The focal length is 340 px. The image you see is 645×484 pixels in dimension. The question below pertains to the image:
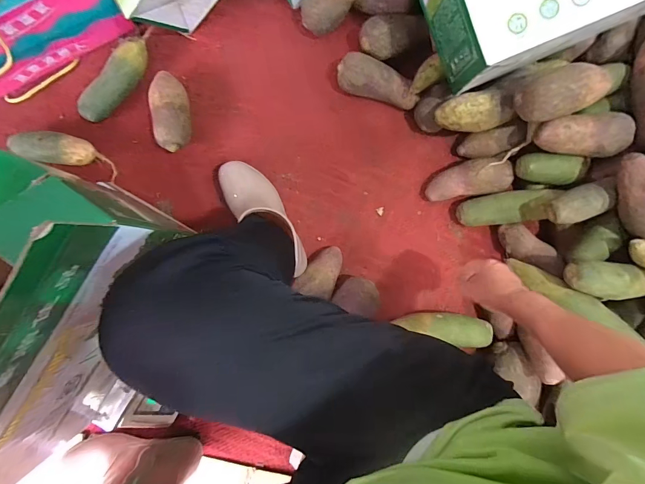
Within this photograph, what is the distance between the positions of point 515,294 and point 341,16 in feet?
1.936

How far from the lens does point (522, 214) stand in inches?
25.36

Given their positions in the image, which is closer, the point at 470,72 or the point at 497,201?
the point at 470,72

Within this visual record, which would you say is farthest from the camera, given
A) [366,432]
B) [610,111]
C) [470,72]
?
[610,111]

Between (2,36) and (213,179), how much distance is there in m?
0.377

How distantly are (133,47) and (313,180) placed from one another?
0.400 metres

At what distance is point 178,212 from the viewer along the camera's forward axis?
662mm

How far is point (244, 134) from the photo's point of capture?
67.9 centimetres

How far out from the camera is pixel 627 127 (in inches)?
21.96

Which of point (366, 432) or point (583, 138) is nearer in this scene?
point (366, 432)

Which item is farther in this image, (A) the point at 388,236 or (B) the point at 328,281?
(A) the point at 388,236

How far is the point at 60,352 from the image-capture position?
32.0 centimetres

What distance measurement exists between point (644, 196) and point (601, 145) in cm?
10.4

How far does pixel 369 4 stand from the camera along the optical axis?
0.655 m

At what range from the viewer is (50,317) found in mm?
265

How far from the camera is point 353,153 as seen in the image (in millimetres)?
693

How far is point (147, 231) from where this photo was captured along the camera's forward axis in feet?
1.176

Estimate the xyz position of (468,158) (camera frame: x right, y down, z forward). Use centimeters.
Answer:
(29.3, -16.9, 67.8)

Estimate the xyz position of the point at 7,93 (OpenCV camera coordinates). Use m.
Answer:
(-0.595, -0.281, 0.636)

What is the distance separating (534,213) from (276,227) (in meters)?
0.490

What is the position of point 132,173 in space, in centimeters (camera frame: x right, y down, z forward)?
(-37.4, -13.6, 66.4)

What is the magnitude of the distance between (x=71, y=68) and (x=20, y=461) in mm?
682

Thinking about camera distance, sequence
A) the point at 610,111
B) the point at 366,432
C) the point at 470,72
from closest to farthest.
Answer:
1. the point at 366,432
2. the point at 470,72
3. the point at 610,111
